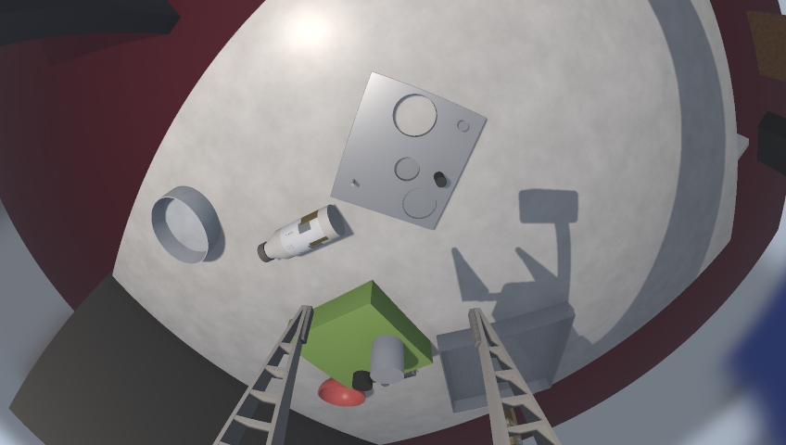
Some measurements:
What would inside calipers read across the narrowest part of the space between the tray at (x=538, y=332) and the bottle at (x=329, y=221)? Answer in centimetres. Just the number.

29.4

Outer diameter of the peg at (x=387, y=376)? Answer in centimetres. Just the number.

5.4

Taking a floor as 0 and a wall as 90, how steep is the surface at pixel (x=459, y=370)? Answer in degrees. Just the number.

0

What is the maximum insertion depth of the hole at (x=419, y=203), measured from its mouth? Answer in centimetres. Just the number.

0.4

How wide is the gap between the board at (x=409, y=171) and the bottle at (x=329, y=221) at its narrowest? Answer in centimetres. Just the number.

1.0

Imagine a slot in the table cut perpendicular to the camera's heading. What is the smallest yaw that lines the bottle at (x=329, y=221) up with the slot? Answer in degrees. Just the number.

25

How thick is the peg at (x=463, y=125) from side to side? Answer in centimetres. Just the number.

1.2

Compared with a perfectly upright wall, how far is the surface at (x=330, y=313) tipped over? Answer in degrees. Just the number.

0

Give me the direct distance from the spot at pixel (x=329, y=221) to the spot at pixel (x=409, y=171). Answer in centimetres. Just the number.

12.2

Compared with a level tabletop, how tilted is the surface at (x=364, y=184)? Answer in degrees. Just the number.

0

